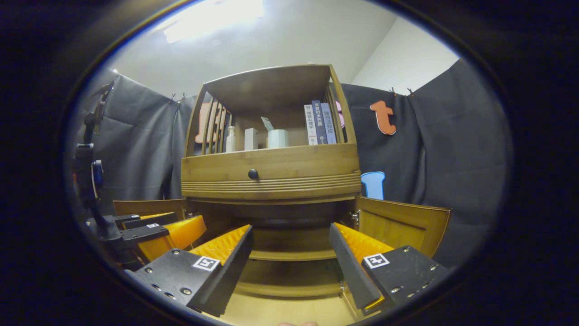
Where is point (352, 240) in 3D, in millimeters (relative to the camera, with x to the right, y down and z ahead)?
(52, 70, 100)

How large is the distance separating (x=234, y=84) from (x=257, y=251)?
0.812 meters

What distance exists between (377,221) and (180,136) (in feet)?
3.673

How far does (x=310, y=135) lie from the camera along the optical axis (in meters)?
0.568

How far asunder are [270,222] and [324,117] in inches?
23.99

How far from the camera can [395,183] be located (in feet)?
2.253

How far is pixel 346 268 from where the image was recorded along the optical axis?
75 millimetres

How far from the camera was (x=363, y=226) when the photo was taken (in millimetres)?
296

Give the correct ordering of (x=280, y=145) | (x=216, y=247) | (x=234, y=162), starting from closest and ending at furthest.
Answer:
(x=216, y=247)
(x=234, y=162)
(x=280, y=145)

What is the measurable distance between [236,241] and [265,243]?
18.65 inches

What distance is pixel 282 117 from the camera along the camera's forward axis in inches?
30.51

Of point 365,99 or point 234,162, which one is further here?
point 365,99

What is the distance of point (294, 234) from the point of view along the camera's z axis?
1.879 ft

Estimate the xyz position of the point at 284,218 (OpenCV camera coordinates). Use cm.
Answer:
(-2.8, 29.0, 67.3)

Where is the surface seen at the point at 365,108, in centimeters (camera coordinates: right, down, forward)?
(50.1, -43.6, 80.9)

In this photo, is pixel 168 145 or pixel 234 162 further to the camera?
pixel 168 145

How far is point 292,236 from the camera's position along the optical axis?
561 millimetres

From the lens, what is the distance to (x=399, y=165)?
703mm

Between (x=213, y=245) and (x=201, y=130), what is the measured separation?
93.8 centimetres

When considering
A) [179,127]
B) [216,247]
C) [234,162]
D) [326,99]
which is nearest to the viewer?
[216,247]

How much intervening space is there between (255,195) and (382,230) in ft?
1.000

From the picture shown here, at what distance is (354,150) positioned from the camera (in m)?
0.350
